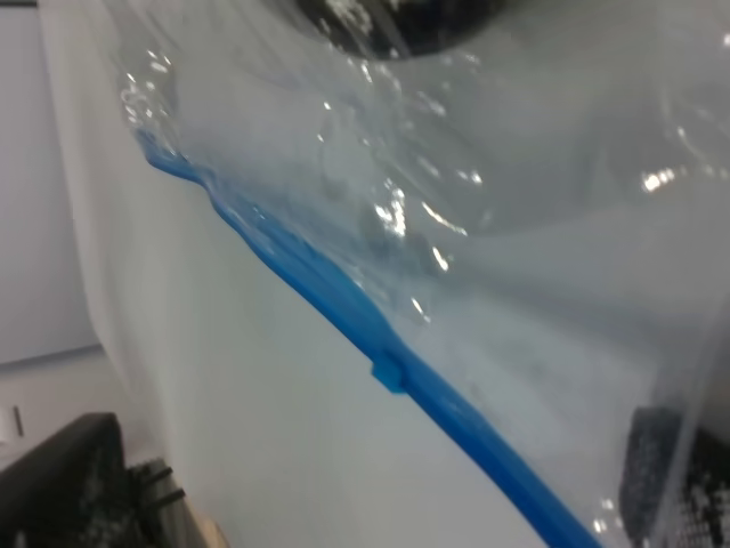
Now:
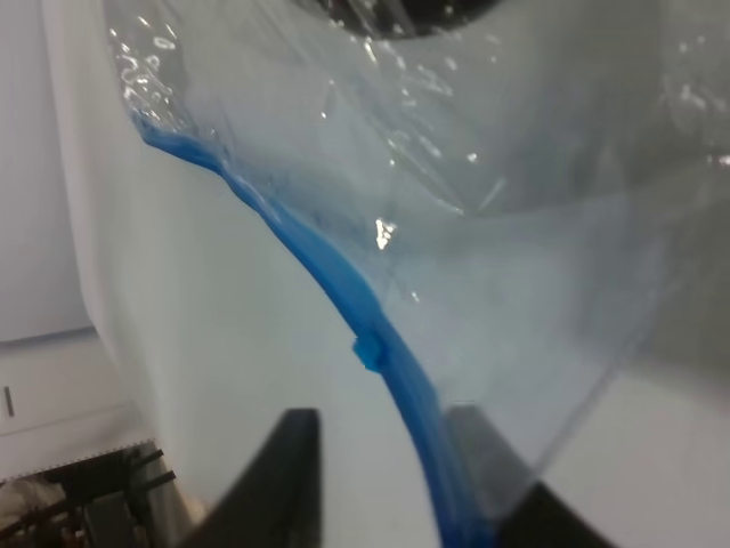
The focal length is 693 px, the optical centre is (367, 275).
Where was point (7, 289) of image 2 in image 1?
[12, 308]
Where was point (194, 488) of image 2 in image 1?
[204, 501]
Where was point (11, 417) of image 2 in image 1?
[21, 437]
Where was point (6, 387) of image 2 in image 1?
[15, 406]
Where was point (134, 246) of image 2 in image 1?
[137, 260]
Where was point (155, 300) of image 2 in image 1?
[160, 314]
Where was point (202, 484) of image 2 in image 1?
[212, 497]
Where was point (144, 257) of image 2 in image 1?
[147, 271]
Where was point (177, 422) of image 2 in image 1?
[185, 436]
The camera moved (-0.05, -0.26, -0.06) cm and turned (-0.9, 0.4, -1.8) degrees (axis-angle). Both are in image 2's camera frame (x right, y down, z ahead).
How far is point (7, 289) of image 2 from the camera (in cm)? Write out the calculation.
Same point in image 1: (12, 308)
Lens distortion: small
With the camera's turn undone = (12, 308) rotated by (0.9, -0.4, 1.8) degrees = (5, 286)
Disparity in y = 286 - 289 = -3 px, too small to triangulate
Estimated depth: about 75.5 cm
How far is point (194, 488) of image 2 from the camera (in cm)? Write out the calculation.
Same point in image 1: (204, 501)
Lens distortion: small
With the camera's turn undone = (204, 501) rotated by (0.9, -0.4, 1.8) degrees = (193, 484)
Disparity in y = 484 - 488 = -4 px, too small to triangulate
Estimated depth: about 45.0 cm
